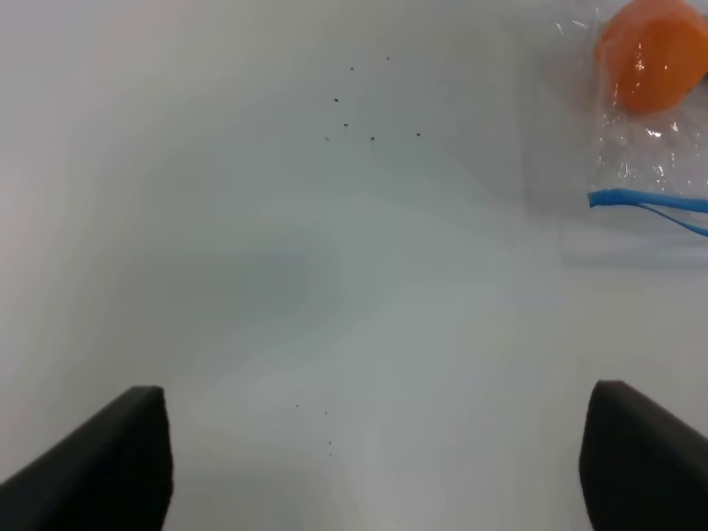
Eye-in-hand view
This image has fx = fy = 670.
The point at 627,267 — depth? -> About 429 millimetres.
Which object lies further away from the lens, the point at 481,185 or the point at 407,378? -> The point at 481,185.
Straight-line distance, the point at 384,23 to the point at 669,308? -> About 316 millimetres.
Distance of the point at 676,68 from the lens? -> About 471 millimetres.
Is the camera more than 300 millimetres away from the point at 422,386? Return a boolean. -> True
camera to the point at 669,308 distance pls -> About 410 millimetres.
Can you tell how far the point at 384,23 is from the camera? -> About 555 millimetres.
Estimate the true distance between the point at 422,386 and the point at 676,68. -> About 291 millimetres.
